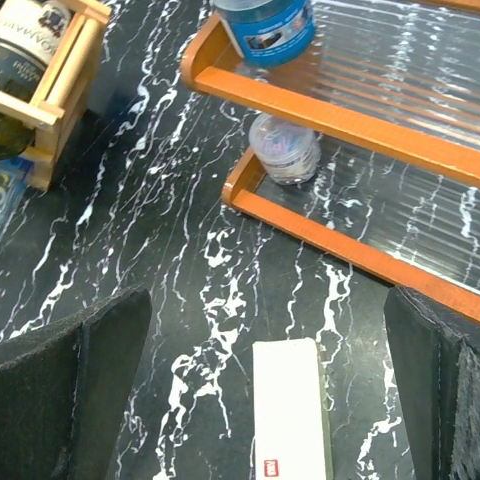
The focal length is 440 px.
> Suppose you drive the end effector forward by 400 mm. Would you still come up short of the wine rack seen at (50, 114)? Reply YES or NO.
NO
> Is the wine rack seen at (50, 114) leftward or rightward of the gripper?
left
> what's the side-to-side gap from the fingers to the wine bottle seen at (14, 52)
left: 234 mm
> Tell me the along-axis distance from the gripper's tips to the wine bottle seen at (14, 52).
297 mm
